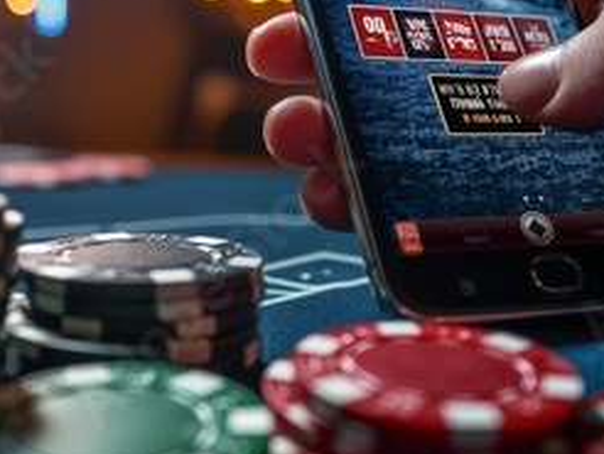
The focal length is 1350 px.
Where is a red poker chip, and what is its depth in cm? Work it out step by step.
Pixel: (438, 381)
Edge pixels: (298, 366), (580, 396)
Apparent size = √((580 - 298)² + (396 - 366)²) = 284 px
Physical size ≈ 3.6 cm
Distance from the camera = focal length · physical size / apparent size = 1350 · 3.6 / 284 = 17.1 cm
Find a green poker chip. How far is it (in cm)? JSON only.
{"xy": [109, 442], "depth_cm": 16.0}
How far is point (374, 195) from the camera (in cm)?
23.8
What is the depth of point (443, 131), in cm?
25.3
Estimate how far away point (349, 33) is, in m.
0.256
